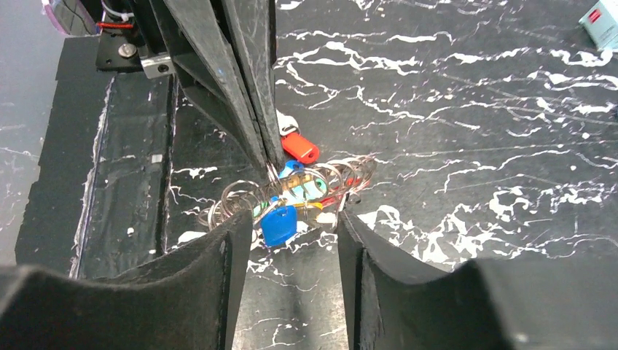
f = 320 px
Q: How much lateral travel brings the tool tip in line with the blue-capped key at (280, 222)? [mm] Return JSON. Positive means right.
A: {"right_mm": -8}
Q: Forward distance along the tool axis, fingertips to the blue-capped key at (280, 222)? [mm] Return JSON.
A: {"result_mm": 10}
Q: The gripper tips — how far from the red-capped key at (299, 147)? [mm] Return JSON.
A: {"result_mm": 170}
